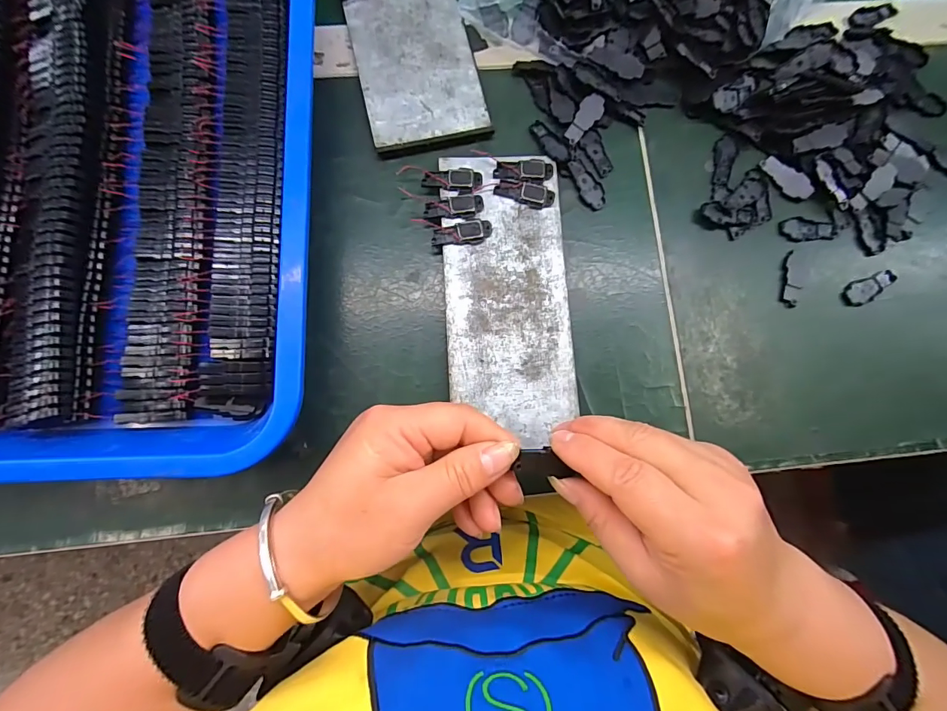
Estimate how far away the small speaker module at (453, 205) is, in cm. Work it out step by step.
Endpoints: (423, 212), (483, 205)
True span ≈ 4.0 cm
Apparent span = √((483 − 423)² + (212 − 205)²) = 60 px
Focal length ≈ 430 px
Distance = focal length × true span ÷ apparent span = 430 × 4.0 ÷ 60 = 28.7 cm
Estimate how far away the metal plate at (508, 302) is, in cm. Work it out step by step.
Endpoints: (504, 157), (522, 446)
True span ≈ 18.6 cm
Apparent span = √((522 − 504)² + (446 − 157)²) = 290 px
Distance = focal length × true span ÷ apparent span = 430 × 18.6 ÷ 290 = 27.6 cm
